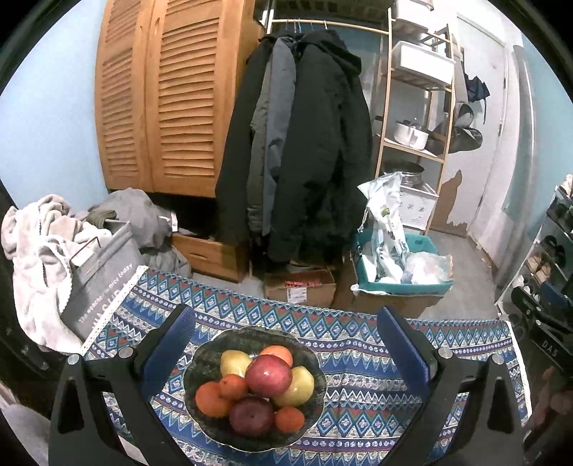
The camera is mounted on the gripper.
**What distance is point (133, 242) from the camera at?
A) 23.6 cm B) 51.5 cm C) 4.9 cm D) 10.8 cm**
B

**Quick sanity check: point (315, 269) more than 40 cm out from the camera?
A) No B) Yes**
B

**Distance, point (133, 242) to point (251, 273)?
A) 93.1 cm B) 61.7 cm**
B

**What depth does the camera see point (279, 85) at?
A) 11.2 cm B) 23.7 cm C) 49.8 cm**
C

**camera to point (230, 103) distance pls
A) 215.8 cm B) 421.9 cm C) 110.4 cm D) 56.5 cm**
D

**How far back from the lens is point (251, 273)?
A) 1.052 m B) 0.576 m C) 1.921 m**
A

